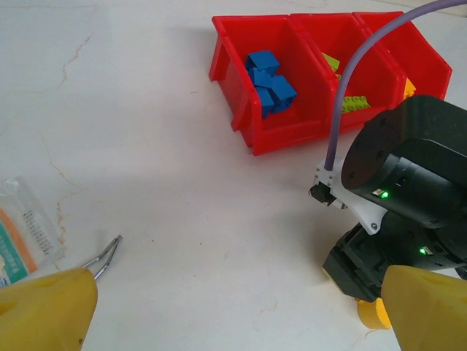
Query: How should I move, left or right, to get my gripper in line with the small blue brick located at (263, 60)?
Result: Right
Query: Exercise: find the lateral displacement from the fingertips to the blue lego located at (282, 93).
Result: 0.063 meters to the right
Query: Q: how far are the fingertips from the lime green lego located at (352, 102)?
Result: 0.416 meters
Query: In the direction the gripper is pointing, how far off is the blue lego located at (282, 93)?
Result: 0.334 meters
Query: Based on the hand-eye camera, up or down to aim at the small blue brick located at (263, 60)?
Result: Up
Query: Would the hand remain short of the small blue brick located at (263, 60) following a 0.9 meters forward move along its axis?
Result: Nope
